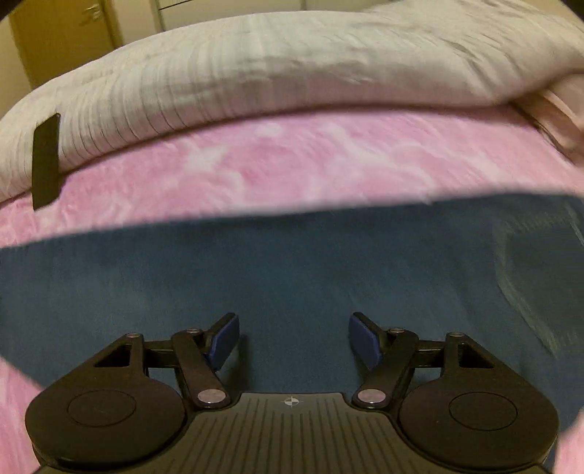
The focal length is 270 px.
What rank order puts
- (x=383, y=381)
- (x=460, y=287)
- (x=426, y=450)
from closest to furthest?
(x=426, y=450) → (x=383, y=381) → (x=460, y=287)

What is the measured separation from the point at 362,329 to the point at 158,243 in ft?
0.59

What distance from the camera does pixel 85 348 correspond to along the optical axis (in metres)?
0.17

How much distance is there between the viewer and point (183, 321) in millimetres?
178

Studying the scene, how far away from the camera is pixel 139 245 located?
0.710 feet

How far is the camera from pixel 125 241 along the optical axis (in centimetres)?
22.0

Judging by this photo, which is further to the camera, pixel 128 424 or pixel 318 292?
pixel 318 292

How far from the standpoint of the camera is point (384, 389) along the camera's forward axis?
61 mm

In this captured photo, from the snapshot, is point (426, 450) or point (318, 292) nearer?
point (426, 450)

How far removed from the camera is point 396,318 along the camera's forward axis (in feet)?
0.55

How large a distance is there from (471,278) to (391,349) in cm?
14.4

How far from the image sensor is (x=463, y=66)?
24.0 centimetres

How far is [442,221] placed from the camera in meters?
0.21

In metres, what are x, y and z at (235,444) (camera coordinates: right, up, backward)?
(-0.010, -0.037, -0.043)

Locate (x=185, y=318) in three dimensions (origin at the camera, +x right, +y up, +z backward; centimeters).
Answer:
(-7.0, -4.5, -17.9)

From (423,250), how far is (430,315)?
5.4 cm

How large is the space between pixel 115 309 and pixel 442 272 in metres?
0.26

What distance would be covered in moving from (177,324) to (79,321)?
4.07 inches

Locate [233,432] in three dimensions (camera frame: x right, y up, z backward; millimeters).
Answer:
(-11, -37, -47)

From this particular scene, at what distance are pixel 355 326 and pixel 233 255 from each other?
0.11 metres

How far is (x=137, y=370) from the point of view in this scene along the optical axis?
64mm

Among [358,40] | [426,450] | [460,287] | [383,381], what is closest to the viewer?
[426,450]

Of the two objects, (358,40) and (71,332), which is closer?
(71,332)
